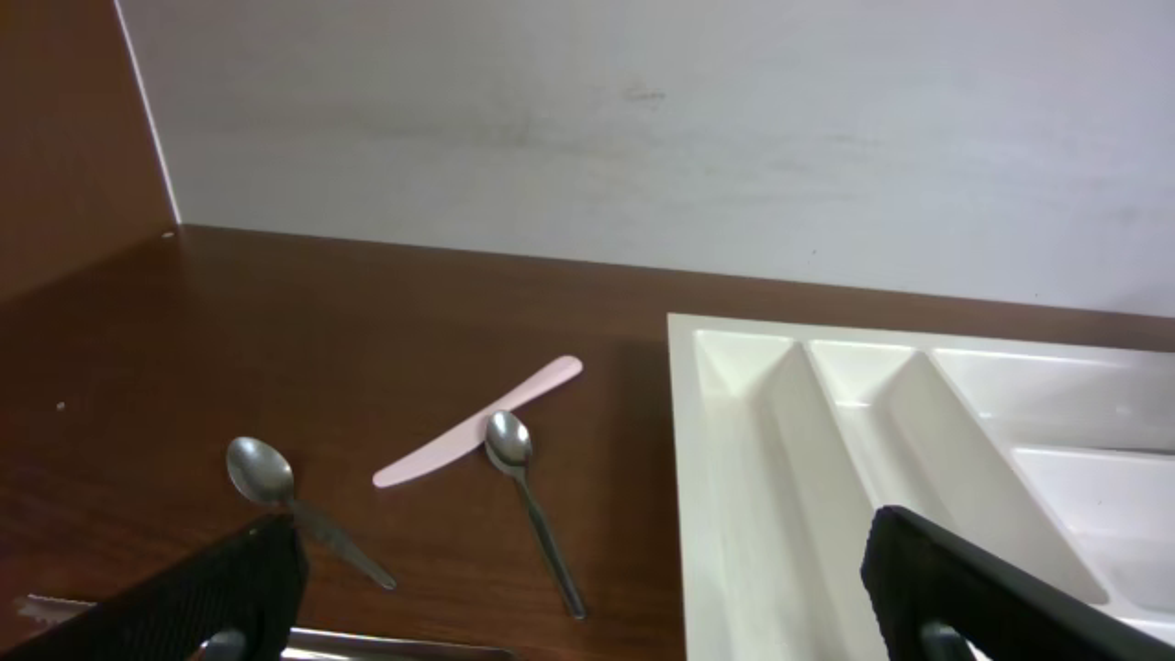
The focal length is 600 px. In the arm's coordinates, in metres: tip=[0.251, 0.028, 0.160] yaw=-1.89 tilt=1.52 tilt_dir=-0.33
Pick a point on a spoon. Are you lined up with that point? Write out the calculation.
Spoon: at (507, 437)
Where the gripper would land if lowered straight down: below the image
Gap right in the image ≈ -0.039 m
Gap up in the image ≈ 0.208 m
Image right, in the arm's axes = (cos(yaw), sin(yaw)) = (cos(-1.89), sin(-1.89)) = (-0.314, -0.949)
Image up, in the arm's axes = (-sin(yaw), cos(yaw)) = (0.949, -0.314)
Move = gap right × image right + gap up × image up = -0.039 × (-0.314, -0.949) + 0.208 × (0.949, -0.314) = (0.210, -0.028) m
Target = tip + move = (0.251, 0.028) + (0.210, -0.028) = (0.461, 0.000) m
Distance to move = √(0.210² + (-0.028)²) = 0.212 m
Lined up (within 0.02 m)? 0.212 ≥ 0.02, so no
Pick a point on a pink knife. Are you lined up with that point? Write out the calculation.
Pink knife: at (450, 447)
Where the gripper would land if lowered straight down: below the image
Gap right in the image ≈ -0.076 m
Gap up in the image ≈ 0.217 m
Image right, in the arm's axes = (cos(yaw), sin(yaw)) = (cos(-1.89), sin(-1.89)) = (-0.314, -0.949)
Image up, in the arm's axes = (-sin(yaw), cos(yaw)) = (0.949, -0.314)
Move = gap right × image right + gap up × image up = -0.076 × (-0.314, -0.949) + 0.217 × (0.949, -0.314) = (0.230, 0.004) m
Target = tip + move = (0.251, 0.028) + (0.230, 0.004) = (0.481, 0.032) m
Distance to move = √(0.230² + 0.004²) = 0.230 m
Lined up (within 0.02 m)? 0.230 ≥ 0.02, so no
